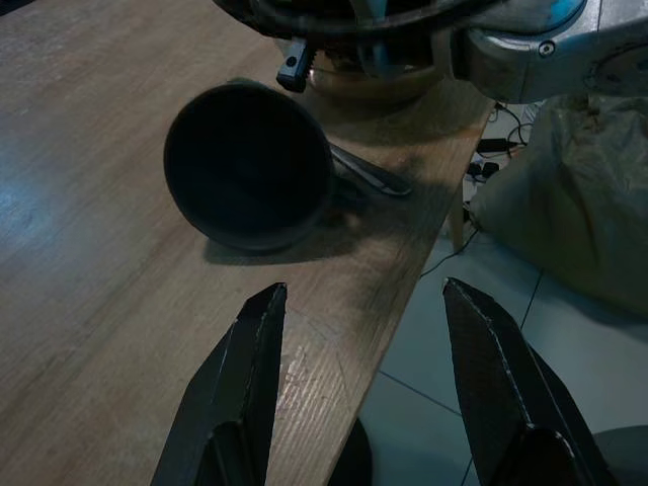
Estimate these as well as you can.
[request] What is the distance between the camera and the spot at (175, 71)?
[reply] 402 mm
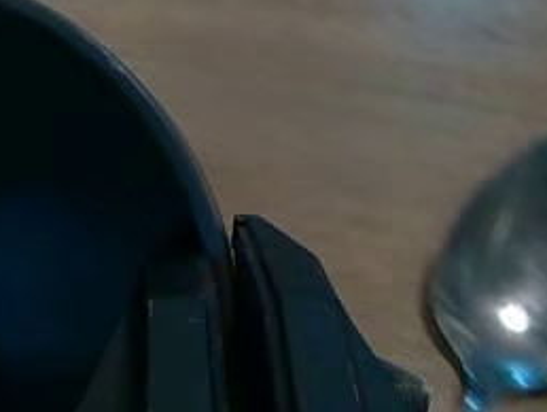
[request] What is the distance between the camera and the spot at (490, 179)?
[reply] 229 mm
